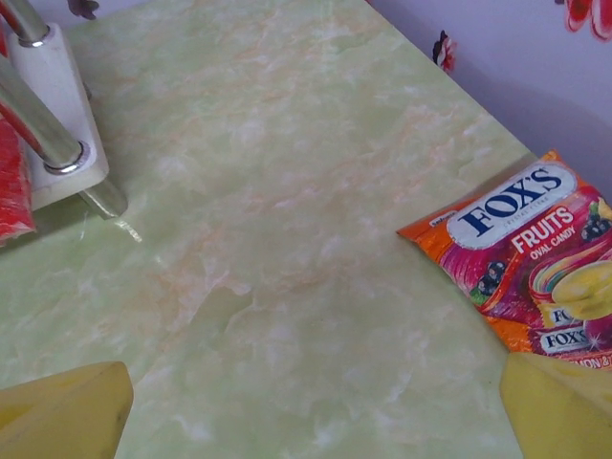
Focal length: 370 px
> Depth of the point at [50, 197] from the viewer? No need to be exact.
248 mm
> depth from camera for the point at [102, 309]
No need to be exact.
267 mm
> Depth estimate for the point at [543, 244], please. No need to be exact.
236 mm
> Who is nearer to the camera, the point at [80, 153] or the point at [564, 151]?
the point at [80, 153]
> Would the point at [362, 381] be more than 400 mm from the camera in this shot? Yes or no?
no
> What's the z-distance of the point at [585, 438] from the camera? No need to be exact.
66 mm
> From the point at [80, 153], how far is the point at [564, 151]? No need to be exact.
384 mm
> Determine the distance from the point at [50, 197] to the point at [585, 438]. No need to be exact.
294 mm
